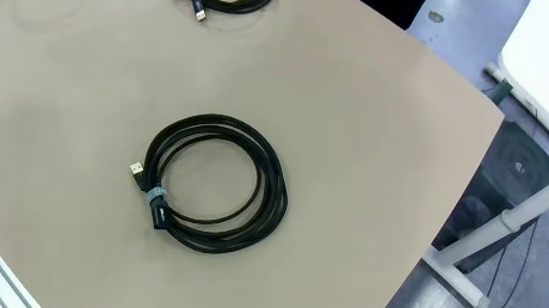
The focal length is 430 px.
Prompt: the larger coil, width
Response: 6 in

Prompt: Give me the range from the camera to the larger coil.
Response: 19 in

